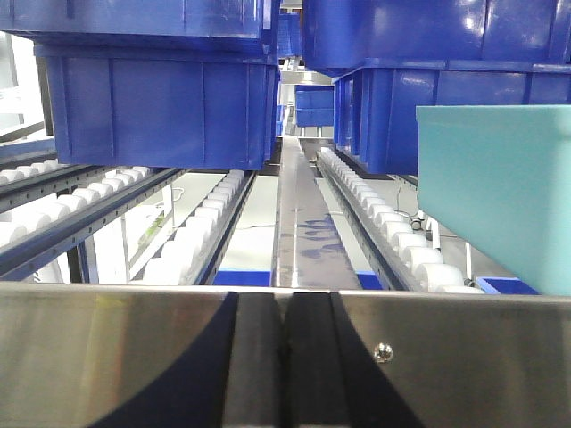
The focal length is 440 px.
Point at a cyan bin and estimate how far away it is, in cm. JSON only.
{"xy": [495, 197], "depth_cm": 29.4}
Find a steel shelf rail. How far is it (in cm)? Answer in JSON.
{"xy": [117, 349], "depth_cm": 18.5}
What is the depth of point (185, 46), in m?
0.60
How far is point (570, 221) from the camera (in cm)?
22.2
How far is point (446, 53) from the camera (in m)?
0.70
